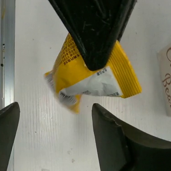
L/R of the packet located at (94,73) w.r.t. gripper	right
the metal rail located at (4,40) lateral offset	left 10.8 centimeters
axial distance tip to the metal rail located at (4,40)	20.5 centimeters
